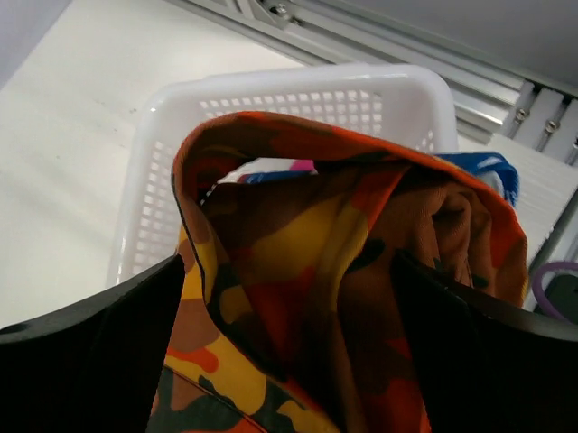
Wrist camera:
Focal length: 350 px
Given pixel (117, 170) and pixel (234, 392), return the one closer to the camera.
Answer: pixel (234, 392)
Along the viewing direction, how far away is pixel (157, 29)?
Answer: around 19.1 inches
Please tell me the depth of pixel (76, 91) as seen from the camera.
Answer: around 19.2 inches
what depth is pixel (30, 75) at
Answer: around 20.4 inches
depth from camera for pixel (497, 74)
Answer: around 14.4 inches
Estimate depth: pixel (518, 236).
Answer: around 5.0 inches
